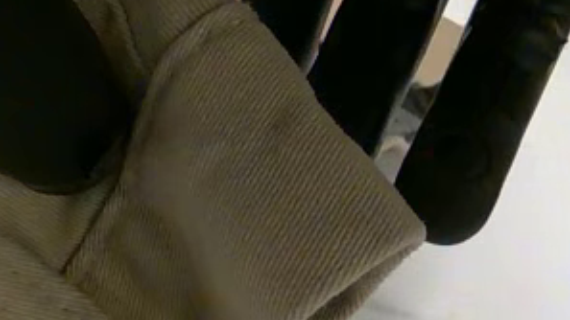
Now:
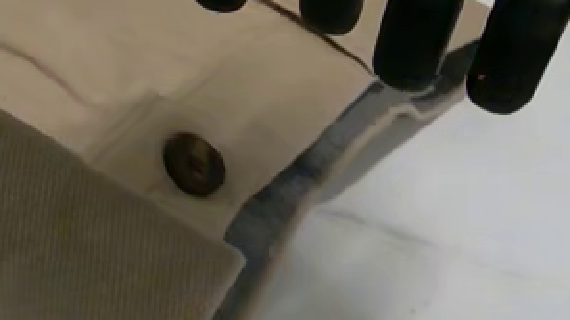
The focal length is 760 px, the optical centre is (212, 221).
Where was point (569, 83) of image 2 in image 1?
[569, 114]
